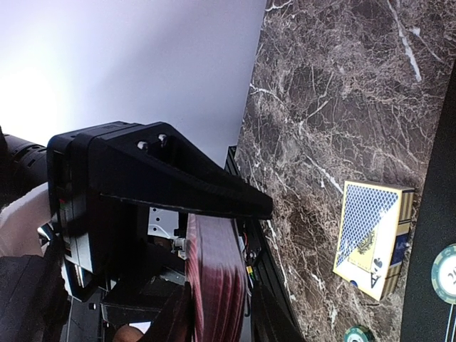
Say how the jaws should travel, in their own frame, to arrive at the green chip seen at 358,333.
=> 5.1 in right, 4.9 in down, 1.1 in forward
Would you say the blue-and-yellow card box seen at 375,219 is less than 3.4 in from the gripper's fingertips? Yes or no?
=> No
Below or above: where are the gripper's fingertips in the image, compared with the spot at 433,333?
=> Above
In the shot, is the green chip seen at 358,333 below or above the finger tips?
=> Below
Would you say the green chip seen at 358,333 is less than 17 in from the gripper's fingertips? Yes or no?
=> Yes
